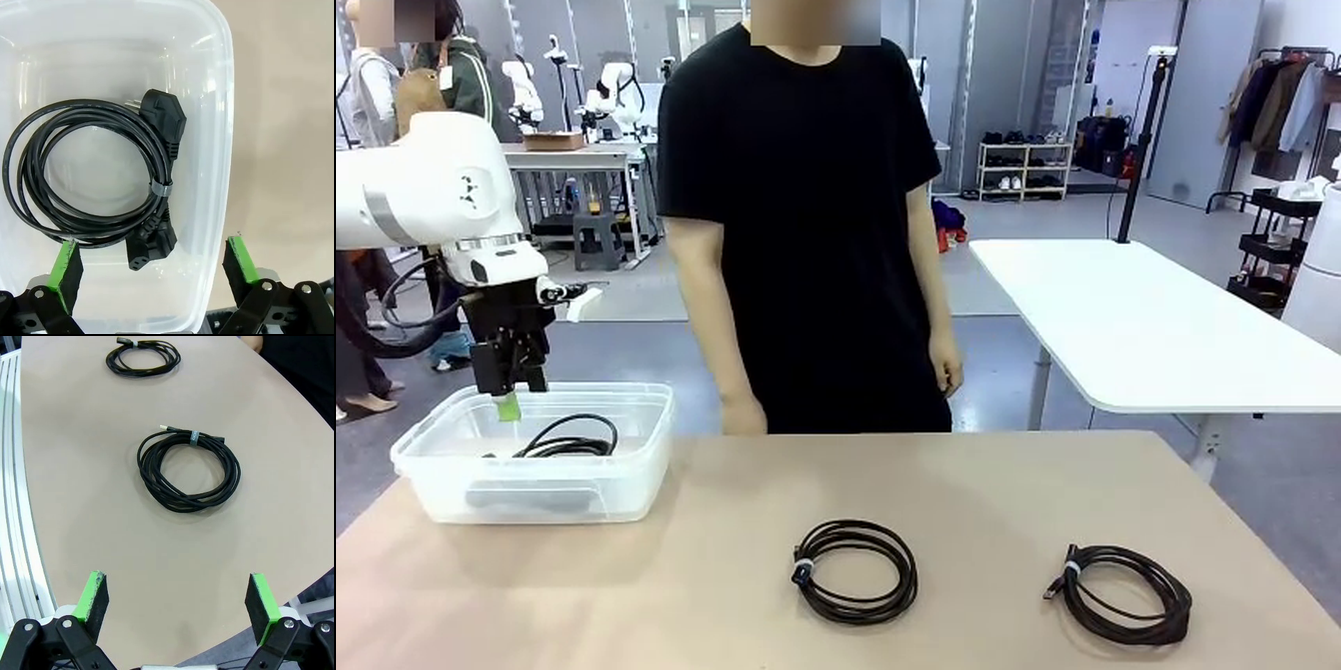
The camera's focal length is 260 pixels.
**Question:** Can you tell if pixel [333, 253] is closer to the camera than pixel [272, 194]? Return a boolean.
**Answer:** False

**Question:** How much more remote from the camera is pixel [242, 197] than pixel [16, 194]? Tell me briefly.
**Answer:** Roughly 3.2 inches.

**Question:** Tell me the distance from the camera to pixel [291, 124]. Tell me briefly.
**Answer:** That's 12.4 inches.

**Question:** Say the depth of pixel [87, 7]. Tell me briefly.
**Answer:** 5.9 inches from the camera.

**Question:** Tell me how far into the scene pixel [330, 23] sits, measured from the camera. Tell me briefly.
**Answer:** The depth is 11.0 inches.

